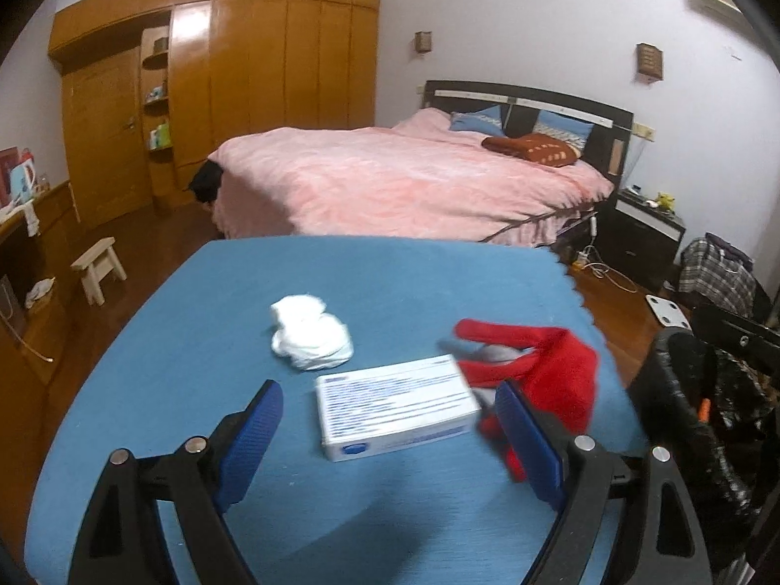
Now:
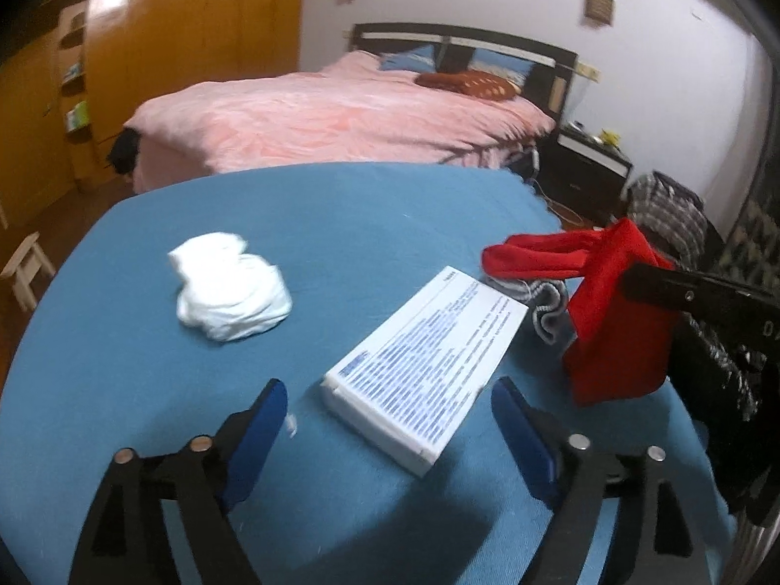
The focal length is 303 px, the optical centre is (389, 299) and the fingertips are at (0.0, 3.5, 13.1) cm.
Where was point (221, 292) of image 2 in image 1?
[306, 337]
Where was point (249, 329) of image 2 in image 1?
[322, 365]
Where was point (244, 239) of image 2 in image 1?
[324, 301]
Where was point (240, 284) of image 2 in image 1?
[319, 334]
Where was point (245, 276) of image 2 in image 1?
[324, 329]
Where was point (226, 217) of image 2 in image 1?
[308, 277]
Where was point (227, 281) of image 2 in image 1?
[310, 330]
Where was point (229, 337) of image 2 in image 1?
[307, 368]
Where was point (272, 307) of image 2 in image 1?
[339, 352]
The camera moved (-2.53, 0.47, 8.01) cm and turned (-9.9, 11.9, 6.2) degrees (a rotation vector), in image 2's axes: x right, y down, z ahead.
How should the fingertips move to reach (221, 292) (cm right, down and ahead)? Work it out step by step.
In image 1: (306, 337)
Lens distortion: too large to triangulate
Depth by eye ≈ 13.7 cm
Right of the camera ≈ -8.5 cm
Down from the camera ≈ -0.4 cm
From the fingertips = (right, down, depth) − fingertips = (-8.5, -0.4, 13.7) − (0.0, 3.5, 13.1) = (-8.5, -3.9, 0.6) cm
Would closing now pinch that exact spot? no
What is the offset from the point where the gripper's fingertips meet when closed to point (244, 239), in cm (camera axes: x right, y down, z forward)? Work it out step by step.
In image 1: (324, 301)
Lens distortion: too large to triangulate
Depth by eye ≈ 22.7 cm
Right of the camera ≈ -11.9 cm
Down from the camera ≈ -5.0 cm
From the fingertips = (right, down, depth) − fingertips = (-11.9, -5.0, 22.7) − (0.0, 3.5, 13.1) = (-11.9, -8.5, 9.6) cm
Would closing now pinch that exact spot? no
